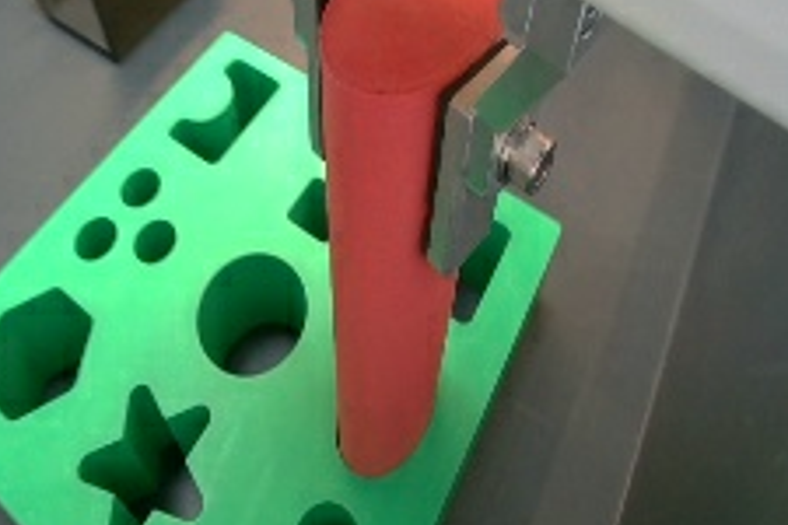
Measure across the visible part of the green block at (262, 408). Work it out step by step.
Real size ≈ 23.0 cm
Edges: (12, 262), (442, 513)
Size in the image = √((442 − 12)² + (513 − 262)²) = 498 px
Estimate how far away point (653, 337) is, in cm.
31.5
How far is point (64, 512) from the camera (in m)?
0.22
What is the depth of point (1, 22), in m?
0.44
